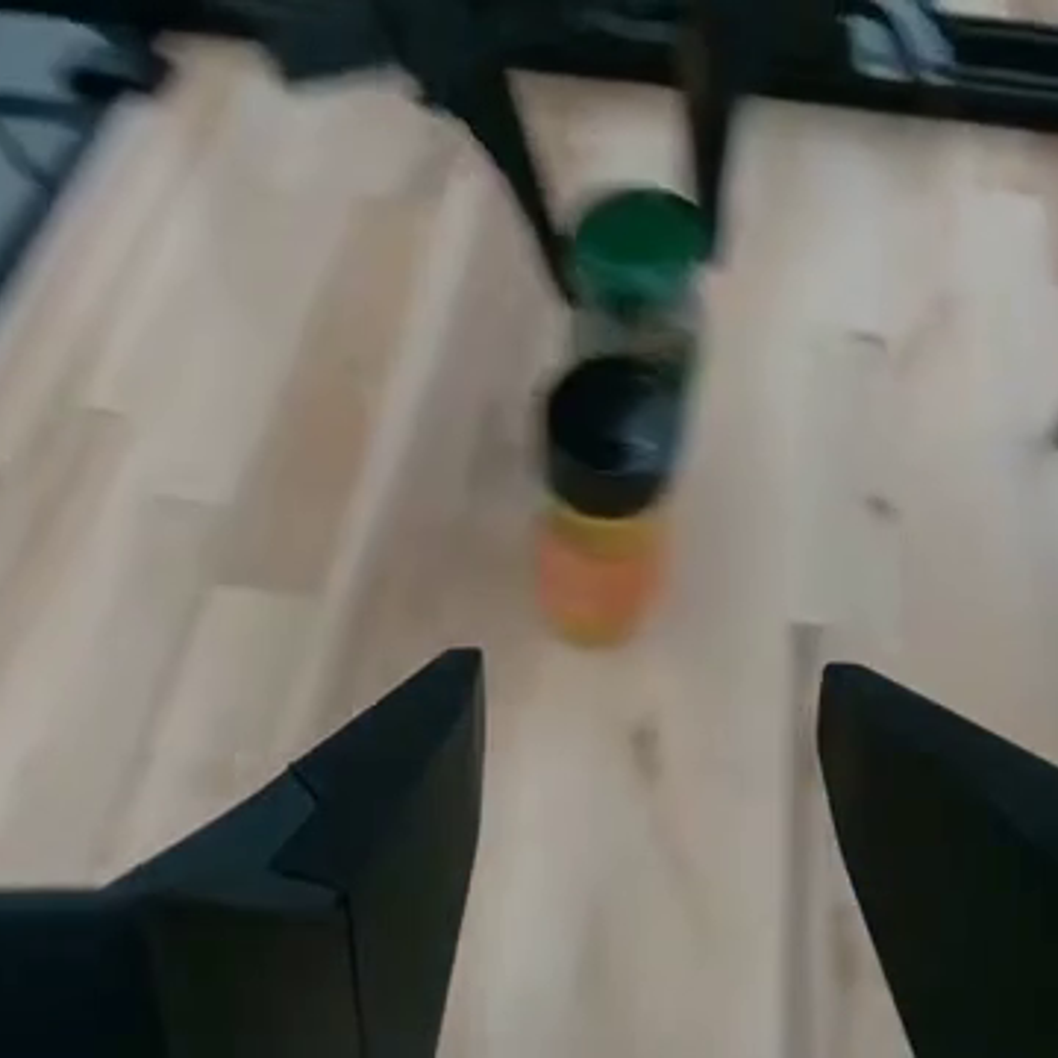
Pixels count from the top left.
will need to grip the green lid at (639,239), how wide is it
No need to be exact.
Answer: roughly 4 cm
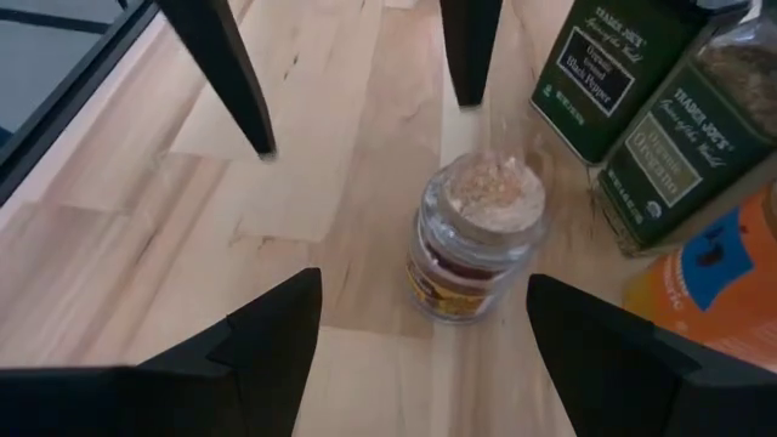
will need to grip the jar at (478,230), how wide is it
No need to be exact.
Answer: roughly 4 cm
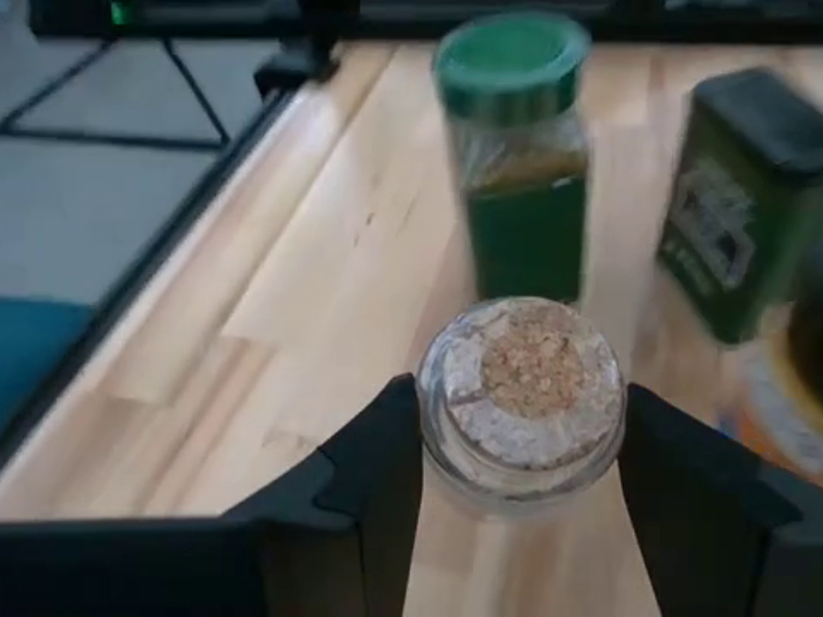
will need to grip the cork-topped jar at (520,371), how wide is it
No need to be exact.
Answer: roughly 3 cm
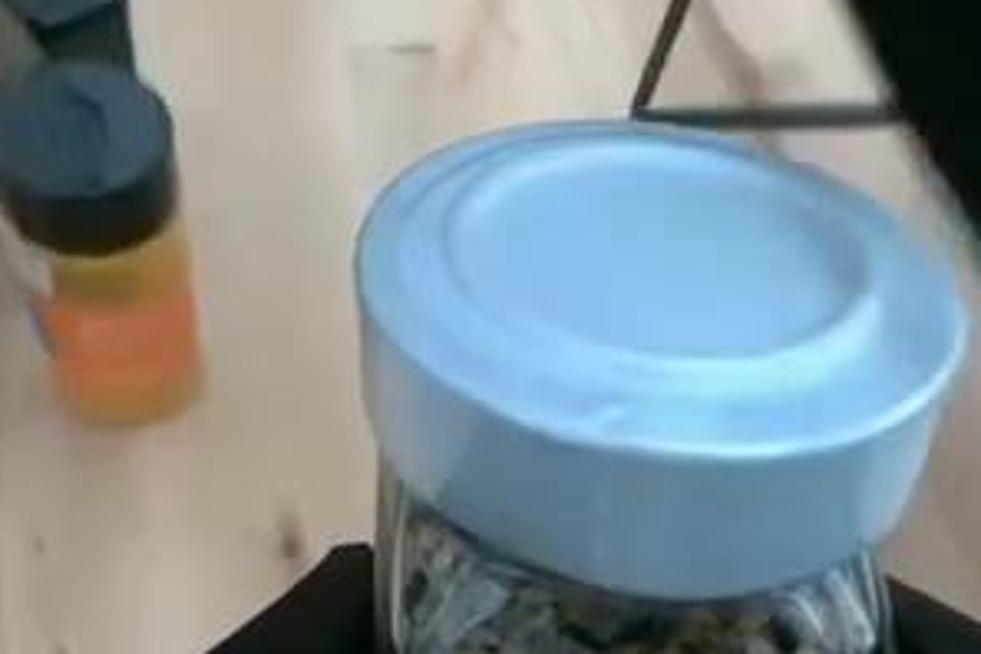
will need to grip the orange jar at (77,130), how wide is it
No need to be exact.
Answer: roughly 4 cm
